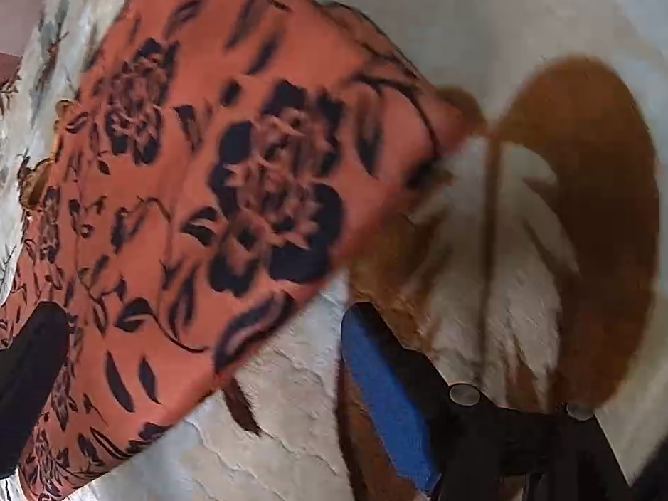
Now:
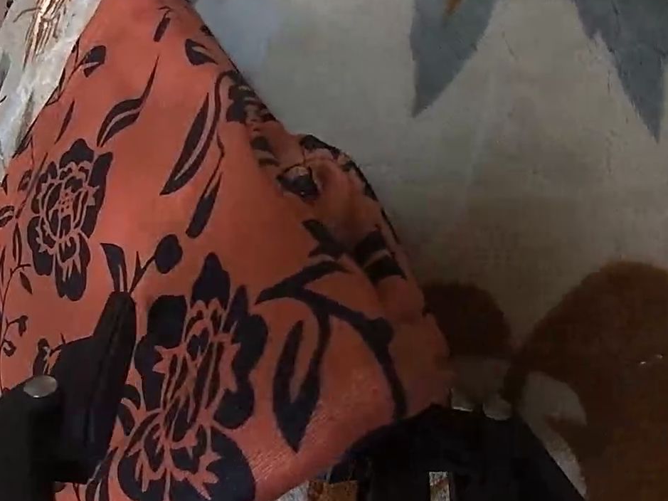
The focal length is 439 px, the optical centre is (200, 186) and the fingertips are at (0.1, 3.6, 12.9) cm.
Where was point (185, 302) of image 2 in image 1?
[252, 124]
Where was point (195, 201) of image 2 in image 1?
[256, 50]
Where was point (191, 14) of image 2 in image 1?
out of view
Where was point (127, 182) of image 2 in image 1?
[194, 57]
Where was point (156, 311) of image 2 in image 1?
[224, 141]
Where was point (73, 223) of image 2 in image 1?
[147, 101]
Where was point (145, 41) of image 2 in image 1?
out of view
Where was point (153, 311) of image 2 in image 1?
[222, 142]
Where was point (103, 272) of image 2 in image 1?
[176, 130]
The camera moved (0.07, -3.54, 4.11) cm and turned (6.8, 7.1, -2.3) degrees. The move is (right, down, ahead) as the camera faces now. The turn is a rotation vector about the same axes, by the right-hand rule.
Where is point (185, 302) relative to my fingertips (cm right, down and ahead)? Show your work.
Same point in image 1: (252, 124)
Lens distortion: small
Corrected for the turn = (252, 124) rotated by (-6.8, -7.1, 2.3) degrees = (198, 178)
Shift in y = 178 - 302 = -124 px
Pixels from centre = 178 - 186 = -8 px
Depth = (focal length * move down - pixels from centre * move ahead) / shift = (439 * (-3.54) - (-8) * 4.11) / (-124) = (-1554.06 - (-32.88)) / (-124) = -1521.18 / (-124) = 12.3 cm
Right of the camera = (x - centre x) * depth / focal length = (185 - 200) * 12.3 / 439 = -0.4 cm
Down from the camera = (y - centre y) * depth / focal length = (302 - 186) * 12.3 / 439 = 3.3 cm
From the fingertips = (right, down, depth) - fingertips = (-0.4, 3.3, 12.3) - (0.1, 3.6, 12.9) = (-0.5, -0.3, -0.6) cm
Between the fingers? yes
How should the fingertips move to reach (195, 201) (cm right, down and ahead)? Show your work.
Same point in image 1: (256, 50)
Lens distortion: small
Corrected for the turn = (256, 50) rotated by (-6.8, -7.1, 2.3) degrees = (205, 107)
Shift in y = 107 - 201 = -94 px
Pixels from centre = 107 - 186 = -79 px
Depth = (focal length * move down - pixels from centre * move ahead) / shift = (439 * (-3.54) - (-79) * 4.11) / (-94) = (-1554.06 - (-324.69)) / (-94) = -1229.37 / (-94) = 13.1 cm
Right of the camera = (x - centre x) * depth / focal length = (195 - 200) * 13.1 / 439 = -0.1 cm
Down from the camera = (y - centre y) * depth / focal length = (201 - 186) * 13.1 / 439 = 0.4 cm
From the fingertips = (right, down, depth) - fingertips = (-0.1, 0.4, 13.1) - (0.1, 3.6, 12.9) = (-0.2, -3.2, 0.2) cm
Between the fingers? no
